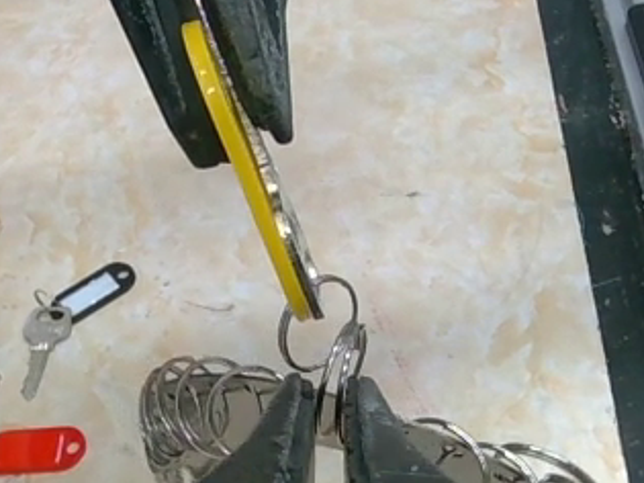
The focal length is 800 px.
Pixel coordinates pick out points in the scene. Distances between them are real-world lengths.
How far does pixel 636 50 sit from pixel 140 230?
1.028ft

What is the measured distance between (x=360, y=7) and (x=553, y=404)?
0.33 meters

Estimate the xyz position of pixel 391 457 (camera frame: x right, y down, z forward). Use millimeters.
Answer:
(9, 28, 102)

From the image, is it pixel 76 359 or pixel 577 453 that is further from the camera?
pixel 76 359

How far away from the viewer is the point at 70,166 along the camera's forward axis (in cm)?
49.6

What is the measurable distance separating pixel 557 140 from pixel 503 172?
0.04m

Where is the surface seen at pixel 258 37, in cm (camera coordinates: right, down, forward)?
(-0.9, -2.8, 11.2)

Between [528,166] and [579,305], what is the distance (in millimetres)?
98

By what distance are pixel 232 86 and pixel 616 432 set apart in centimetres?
27.7

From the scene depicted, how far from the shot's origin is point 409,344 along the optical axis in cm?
37.6

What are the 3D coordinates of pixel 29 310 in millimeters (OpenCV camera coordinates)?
(-155, 37, 423)

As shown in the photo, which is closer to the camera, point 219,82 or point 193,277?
point 219,82

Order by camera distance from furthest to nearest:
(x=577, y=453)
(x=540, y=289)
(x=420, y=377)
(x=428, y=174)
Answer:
1. (x=428, y=174)
2. (x=540, y=289)
3. (x=420, y=377)
4. (x=577, y=453)

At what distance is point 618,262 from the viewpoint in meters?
0.41

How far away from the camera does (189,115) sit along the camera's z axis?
0.12 meters

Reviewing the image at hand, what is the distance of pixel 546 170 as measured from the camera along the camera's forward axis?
0.44 m

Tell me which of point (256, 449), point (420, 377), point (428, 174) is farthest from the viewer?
point (428, 174)

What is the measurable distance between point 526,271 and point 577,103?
14.8 cm

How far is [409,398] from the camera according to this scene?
35.7 centimetres

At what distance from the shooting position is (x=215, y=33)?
0.11 meters

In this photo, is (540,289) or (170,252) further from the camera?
(170,252)

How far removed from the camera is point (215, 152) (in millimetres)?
118

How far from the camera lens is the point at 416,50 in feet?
1.73
